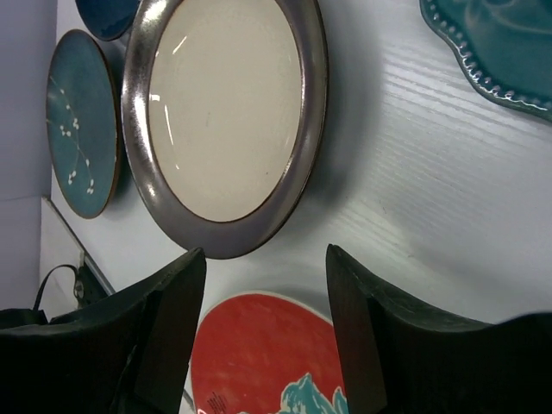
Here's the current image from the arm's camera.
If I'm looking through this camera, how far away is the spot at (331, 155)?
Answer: Roughly 0.204 m from the viewpoint.
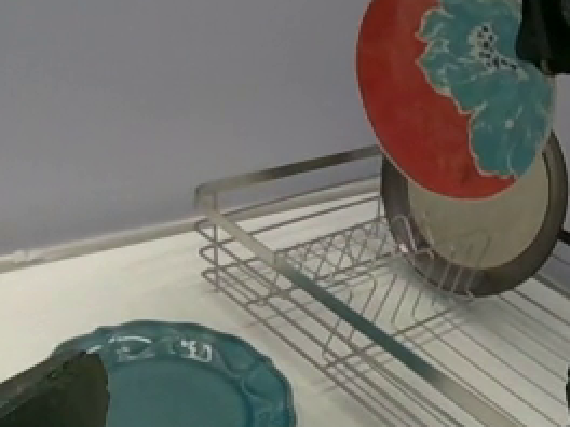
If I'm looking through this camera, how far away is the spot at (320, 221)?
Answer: Roughly 0.983 m from the viewpoint.
